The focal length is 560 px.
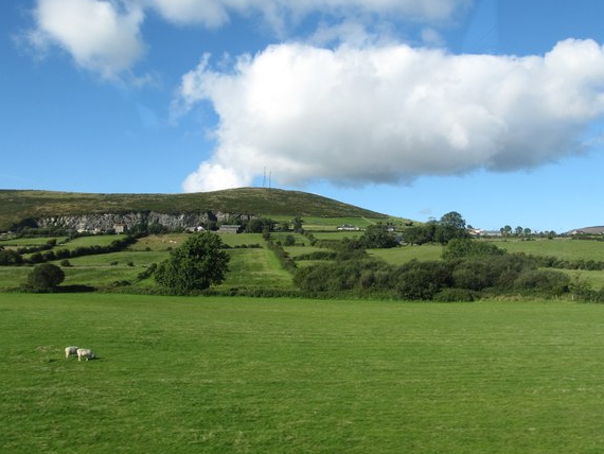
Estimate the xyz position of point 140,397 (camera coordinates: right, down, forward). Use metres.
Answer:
(-4.87, 5.13, 16.90)

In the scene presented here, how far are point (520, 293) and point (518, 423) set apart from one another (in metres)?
62.4

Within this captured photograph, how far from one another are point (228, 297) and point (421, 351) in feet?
159

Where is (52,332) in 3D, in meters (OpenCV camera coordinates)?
(-13.58, 5.75, 30.55)

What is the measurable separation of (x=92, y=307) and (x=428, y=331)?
106 ft

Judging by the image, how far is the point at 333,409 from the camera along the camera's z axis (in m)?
15.9

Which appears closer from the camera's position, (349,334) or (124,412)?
(124,412)

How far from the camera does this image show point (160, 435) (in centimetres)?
1342

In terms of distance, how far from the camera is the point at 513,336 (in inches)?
1318

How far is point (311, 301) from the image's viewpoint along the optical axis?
6824 centimetres

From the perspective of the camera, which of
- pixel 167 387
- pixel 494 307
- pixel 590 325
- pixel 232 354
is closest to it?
pixel 167 387

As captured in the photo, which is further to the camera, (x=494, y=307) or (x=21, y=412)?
(x=494, y=307)

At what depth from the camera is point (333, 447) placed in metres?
12.8

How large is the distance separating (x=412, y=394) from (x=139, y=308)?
40.6m

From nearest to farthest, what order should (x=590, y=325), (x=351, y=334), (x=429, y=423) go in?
(x=429, y=423) → (x=351, y=334) → (x=590, y=325)

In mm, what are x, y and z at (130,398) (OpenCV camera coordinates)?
(-5106, 5113, 16742)

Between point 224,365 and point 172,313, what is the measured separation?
27247 mm

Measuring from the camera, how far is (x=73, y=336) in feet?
96.1

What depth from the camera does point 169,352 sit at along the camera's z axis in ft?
82.9

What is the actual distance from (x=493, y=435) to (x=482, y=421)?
1074 mm

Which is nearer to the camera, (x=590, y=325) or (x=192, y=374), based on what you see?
(x=192, y=374)

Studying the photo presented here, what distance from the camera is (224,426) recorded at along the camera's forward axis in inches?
556

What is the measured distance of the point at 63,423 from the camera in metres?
14.1
